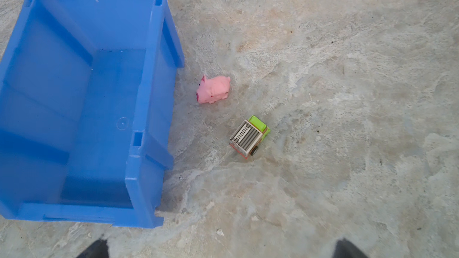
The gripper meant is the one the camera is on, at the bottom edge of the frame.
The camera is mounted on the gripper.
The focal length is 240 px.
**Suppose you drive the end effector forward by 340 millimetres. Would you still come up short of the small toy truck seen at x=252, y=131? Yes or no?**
no

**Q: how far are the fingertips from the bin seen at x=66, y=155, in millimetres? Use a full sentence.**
Distance from the claw tips to the bin seen at x=66, y=155 is estimated at 288 millimetres.

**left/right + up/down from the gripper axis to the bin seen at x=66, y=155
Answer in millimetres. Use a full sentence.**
The gripper should go 196 millimetres to the left and 90 millimetres down.

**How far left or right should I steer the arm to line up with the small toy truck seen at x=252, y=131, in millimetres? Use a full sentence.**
To line the gripper up with the small toy truck seen at x=252, y=131, it needs to move 36 millimetres to the right.

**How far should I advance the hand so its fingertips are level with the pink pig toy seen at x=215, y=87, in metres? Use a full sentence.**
Depth-wise, along the approach, the pink pig toy seen at x=215, y=87 lies in front of the fingers by 0.221 metres.

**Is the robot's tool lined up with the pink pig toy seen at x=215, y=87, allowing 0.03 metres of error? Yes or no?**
yes

